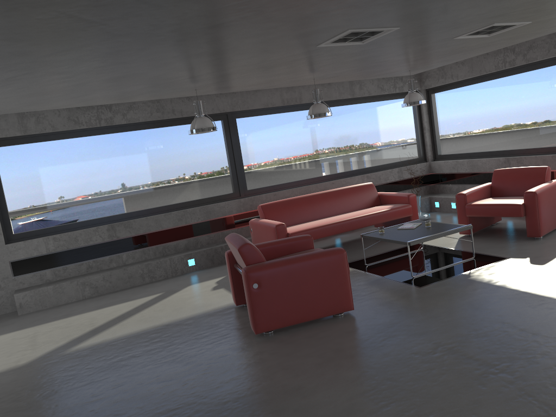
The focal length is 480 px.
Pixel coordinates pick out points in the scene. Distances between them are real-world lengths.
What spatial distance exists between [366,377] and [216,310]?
247 centimetres

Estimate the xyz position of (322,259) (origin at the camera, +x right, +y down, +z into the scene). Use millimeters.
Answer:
(430, 493, 4622)

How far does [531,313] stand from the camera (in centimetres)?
415

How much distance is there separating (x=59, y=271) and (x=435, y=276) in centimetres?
529

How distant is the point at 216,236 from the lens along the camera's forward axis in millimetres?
8163

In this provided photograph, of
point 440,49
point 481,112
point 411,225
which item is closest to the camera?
point 440,49

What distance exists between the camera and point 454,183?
9.57 metres

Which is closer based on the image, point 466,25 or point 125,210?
point 466,25

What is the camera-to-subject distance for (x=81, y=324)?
5.80 m

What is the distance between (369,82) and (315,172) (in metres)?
2.07

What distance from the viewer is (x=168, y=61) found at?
4333 millimetres

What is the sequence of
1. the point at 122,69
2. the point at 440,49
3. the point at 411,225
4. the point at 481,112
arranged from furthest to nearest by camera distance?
the point at 481,112 > the point at 411,225 > the point at 440,49 > the point at 122,69

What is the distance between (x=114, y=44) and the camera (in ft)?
11.4

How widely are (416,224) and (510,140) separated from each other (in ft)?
10.8

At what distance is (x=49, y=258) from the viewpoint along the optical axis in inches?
279

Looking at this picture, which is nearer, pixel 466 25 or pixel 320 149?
pixel 466 25

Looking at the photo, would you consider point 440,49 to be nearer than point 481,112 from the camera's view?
Yes

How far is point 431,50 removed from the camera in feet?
19.8

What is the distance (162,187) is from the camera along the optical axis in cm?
788

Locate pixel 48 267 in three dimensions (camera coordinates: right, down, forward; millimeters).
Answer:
(-3378, 866, 7074)

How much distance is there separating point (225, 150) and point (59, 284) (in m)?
3.36

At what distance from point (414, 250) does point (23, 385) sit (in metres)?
5.07

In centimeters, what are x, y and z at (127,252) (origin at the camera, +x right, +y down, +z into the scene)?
(-236, 69, 755)
